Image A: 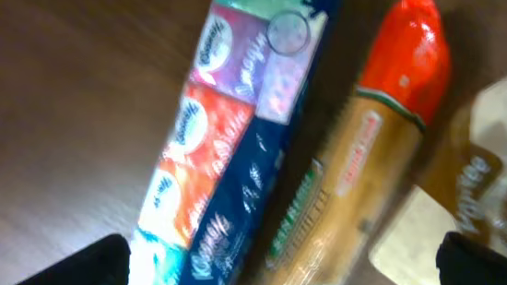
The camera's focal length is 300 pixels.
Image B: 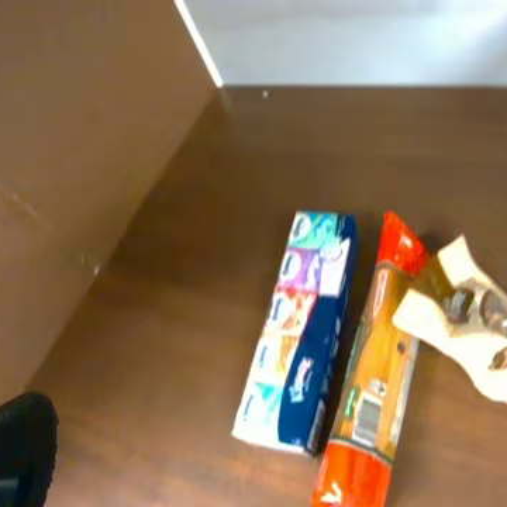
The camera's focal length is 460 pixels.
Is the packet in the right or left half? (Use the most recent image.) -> Right.
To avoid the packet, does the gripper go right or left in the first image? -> Left.
